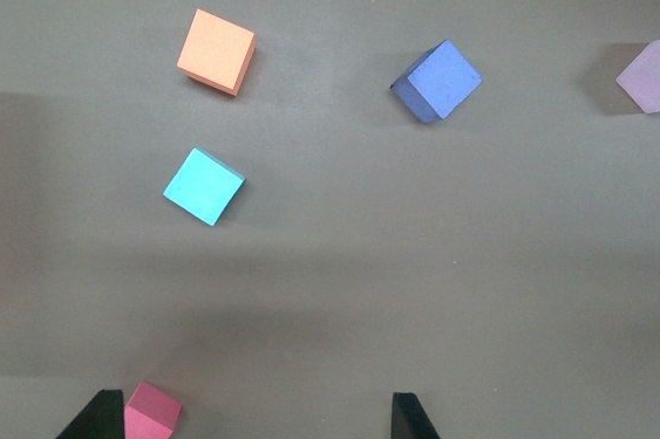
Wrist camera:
Looking through the wrist camera, do I go up or down to face the cube seen at (442, 79) head-on? -> up
Do I correct left or right to get aligned with the blue block seen at (203, 187)? -> left
how much further forward from the jaw tips to the blue block seen at (203, 187)
In mm, please. A rough figure will do. Leave out the unit. -> 315
hmm, the cube seen at (442, 79)... left of my hand or right? -> right
how far forward must the claw go to be level with the cube seen at (442, 79)
In mm, please. A rough figure will do. Leave out the unit. -> 321
